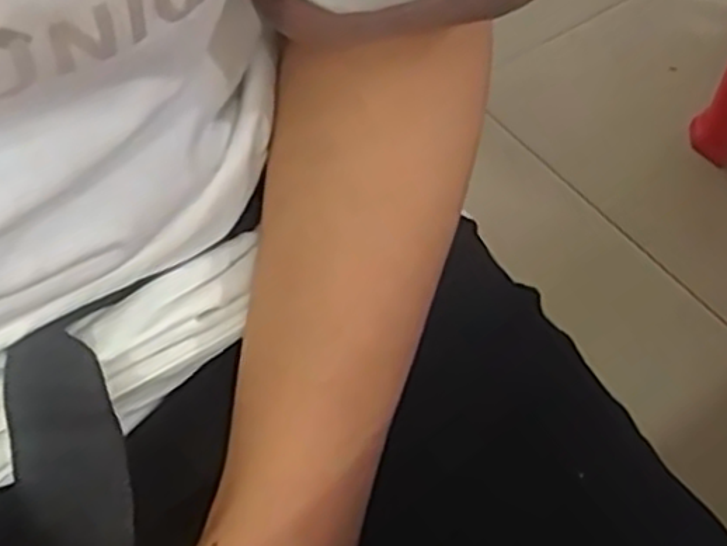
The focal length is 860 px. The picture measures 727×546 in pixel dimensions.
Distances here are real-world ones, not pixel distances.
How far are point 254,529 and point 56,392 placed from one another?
6.2cm

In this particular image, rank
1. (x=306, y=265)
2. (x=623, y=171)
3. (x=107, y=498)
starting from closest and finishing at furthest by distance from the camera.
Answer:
(x=107, y=498) → (x=306, y=265) → (x=623, y=171)

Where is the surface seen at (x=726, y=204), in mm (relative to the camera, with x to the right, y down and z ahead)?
(499, -95, 1121)

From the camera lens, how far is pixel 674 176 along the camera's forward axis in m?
1.204

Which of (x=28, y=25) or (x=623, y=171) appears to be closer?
(x=28, y=25)

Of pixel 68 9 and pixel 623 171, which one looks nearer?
pixel 68 9

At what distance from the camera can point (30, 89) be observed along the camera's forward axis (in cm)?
18.4

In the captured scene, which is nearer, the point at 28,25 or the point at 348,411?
the point at 28,25

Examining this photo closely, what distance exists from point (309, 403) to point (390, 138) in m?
0.083

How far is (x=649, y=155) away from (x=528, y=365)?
1.025 meters

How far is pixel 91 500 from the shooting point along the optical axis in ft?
0.777

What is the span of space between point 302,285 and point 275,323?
14 mm

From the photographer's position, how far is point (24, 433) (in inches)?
9.11

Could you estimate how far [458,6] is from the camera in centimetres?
24.7

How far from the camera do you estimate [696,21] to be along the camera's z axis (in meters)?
1.450

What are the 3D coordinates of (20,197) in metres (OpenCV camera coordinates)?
(-0.071, -0.017, 0.201)

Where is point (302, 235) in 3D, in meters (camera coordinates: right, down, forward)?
(-0.017, -0.012, 0.269)

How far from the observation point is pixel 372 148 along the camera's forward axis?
10.52 inches

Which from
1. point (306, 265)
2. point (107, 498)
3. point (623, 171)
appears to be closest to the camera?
point (107, 498)

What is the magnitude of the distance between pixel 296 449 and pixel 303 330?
0.033 meters

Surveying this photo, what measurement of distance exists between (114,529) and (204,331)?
0.209 feet

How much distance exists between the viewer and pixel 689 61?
1264 mm

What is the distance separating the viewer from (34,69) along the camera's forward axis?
0.179 metres
